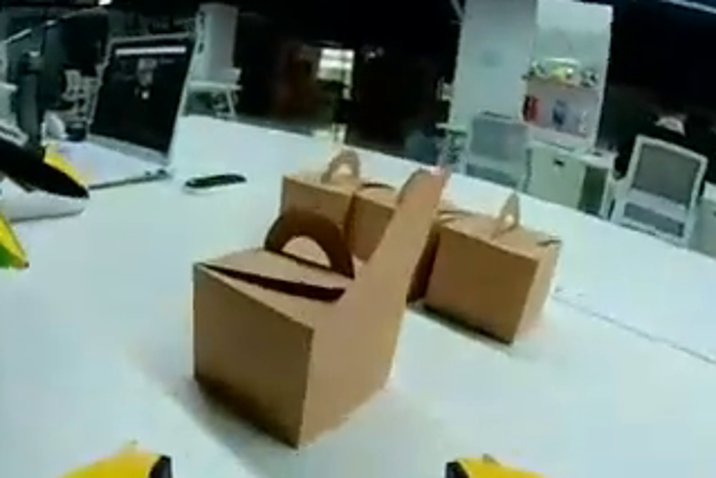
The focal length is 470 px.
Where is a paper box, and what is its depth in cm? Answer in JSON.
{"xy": [299, 322], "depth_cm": 22.8}
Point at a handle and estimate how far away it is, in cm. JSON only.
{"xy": [292, 225], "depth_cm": 28.3}
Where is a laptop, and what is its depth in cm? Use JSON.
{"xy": [124, 149], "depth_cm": 88.4}
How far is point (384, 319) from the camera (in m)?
0.275
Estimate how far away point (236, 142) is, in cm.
128.7
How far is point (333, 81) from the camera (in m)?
5.215
